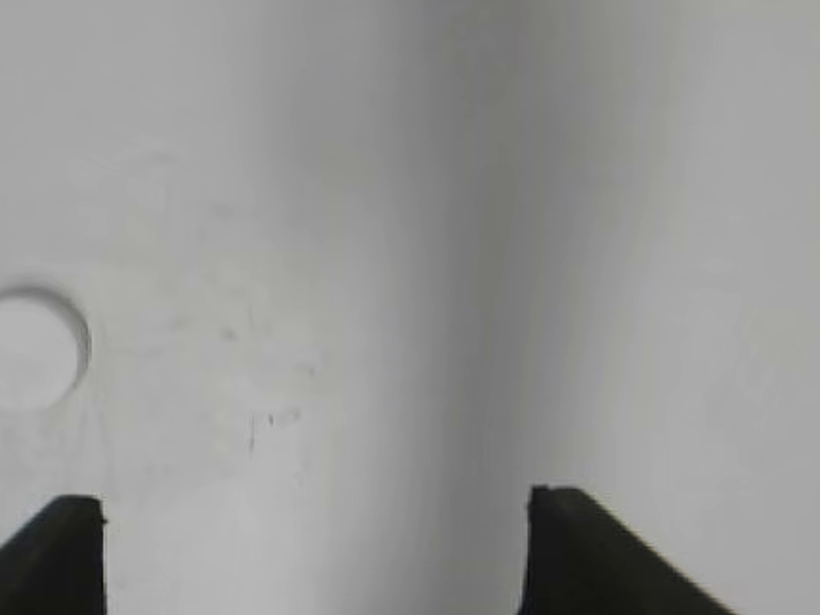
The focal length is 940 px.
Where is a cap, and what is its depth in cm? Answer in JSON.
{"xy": [29, 346], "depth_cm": 31.6}
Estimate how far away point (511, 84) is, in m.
0.292
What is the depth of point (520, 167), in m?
0.296
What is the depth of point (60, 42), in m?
0.297
